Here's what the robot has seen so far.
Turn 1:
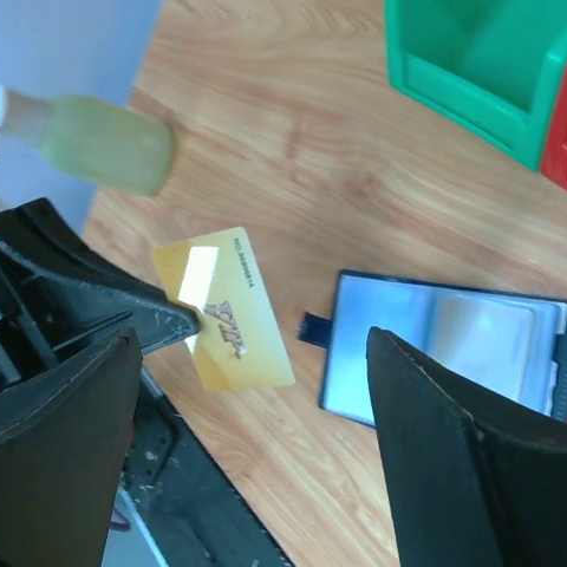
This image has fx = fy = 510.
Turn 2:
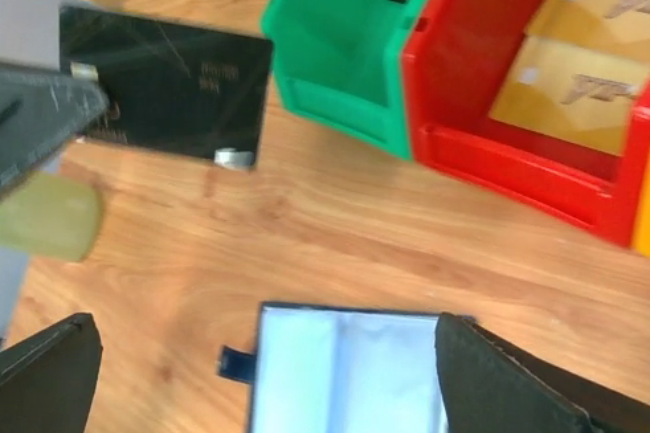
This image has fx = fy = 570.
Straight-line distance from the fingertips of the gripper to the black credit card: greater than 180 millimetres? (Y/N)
N
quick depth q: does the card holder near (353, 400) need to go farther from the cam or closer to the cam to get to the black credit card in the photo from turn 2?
closer
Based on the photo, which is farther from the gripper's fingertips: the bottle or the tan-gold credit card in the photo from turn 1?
bottle
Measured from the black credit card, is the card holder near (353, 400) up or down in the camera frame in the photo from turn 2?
down
